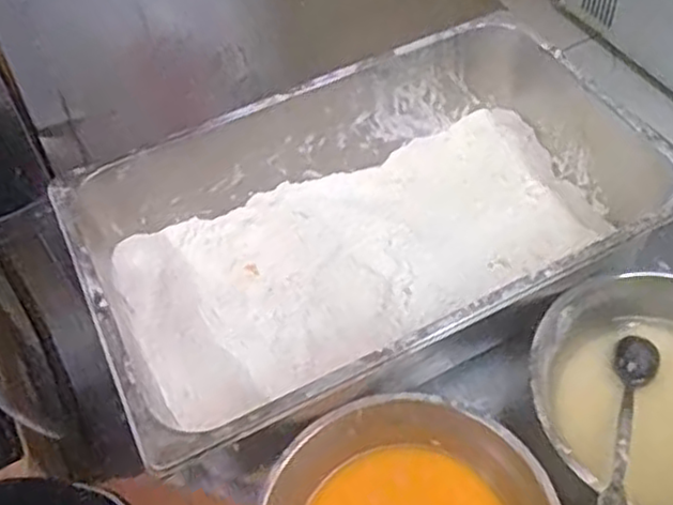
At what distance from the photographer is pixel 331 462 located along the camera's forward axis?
64.7cm

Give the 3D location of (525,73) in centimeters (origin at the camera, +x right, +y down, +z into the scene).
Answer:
(22.4, -21.1, 87.2)

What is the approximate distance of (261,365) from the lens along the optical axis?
0.74 metres

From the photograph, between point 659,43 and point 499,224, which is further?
point 659,43

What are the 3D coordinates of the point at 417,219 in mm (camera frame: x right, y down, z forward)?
(91, -37, 838)

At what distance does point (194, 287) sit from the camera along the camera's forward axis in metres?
0.80

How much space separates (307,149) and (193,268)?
183 mm

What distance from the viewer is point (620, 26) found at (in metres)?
2.34

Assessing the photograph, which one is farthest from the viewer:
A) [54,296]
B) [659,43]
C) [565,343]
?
[659,43]

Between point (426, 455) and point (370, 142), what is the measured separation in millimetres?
381

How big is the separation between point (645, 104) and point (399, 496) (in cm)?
187.0

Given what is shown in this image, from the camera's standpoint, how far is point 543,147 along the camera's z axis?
880mm

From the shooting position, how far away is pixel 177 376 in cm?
72.6

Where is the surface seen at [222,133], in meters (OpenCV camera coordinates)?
(-0.118, -0.124, 0.779)

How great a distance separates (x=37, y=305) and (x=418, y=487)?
628 millimetres

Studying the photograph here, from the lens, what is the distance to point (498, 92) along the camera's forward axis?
88.8 cm

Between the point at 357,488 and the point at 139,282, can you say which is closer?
the point at 357,488

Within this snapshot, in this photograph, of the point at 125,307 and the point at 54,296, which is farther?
the point at 54,296

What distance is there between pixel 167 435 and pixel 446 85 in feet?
1.72

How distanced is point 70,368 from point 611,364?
75.5 cm

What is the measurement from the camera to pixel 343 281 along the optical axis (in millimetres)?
801

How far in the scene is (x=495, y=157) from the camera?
0.89 metres

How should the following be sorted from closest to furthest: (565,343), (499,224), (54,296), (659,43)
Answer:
(565,343)
(499,224)
(54,296)
(659,43)
